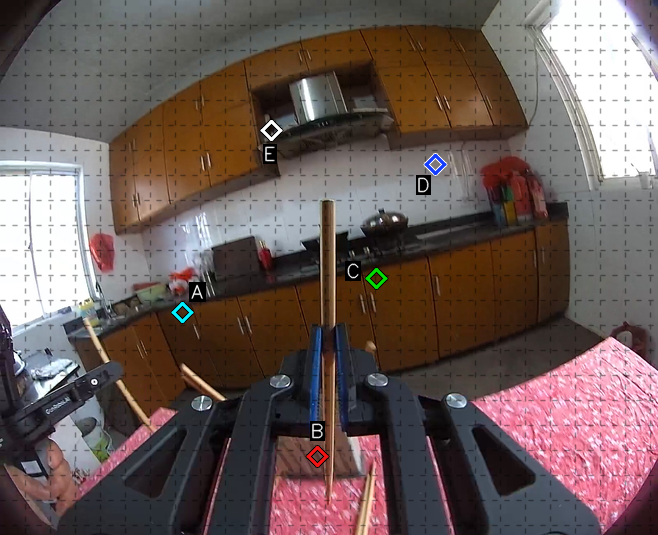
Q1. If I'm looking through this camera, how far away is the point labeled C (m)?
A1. 1.40 m

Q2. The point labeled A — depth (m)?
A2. 1.57 m

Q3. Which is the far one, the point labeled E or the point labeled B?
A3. the point labeled E

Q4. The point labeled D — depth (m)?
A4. 1.78 m

